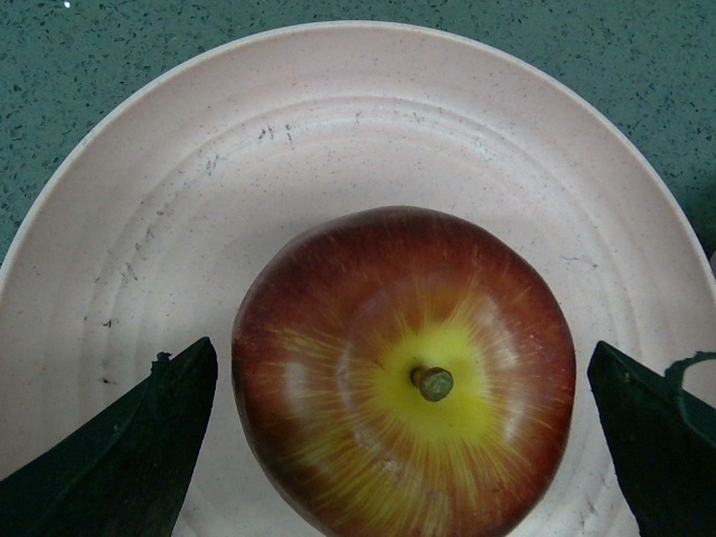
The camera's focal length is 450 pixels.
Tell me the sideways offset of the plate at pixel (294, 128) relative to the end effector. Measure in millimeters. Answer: 32 to the left
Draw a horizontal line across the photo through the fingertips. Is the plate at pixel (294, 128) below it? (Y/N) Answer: N
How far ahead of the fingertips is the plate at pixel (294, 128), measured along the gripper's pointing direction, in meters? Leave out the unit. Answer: 0.085
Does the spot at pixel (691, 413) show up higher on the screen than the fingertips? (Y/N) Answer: N
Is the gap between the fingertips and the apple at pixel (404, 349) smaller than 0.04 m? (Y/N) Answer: Y
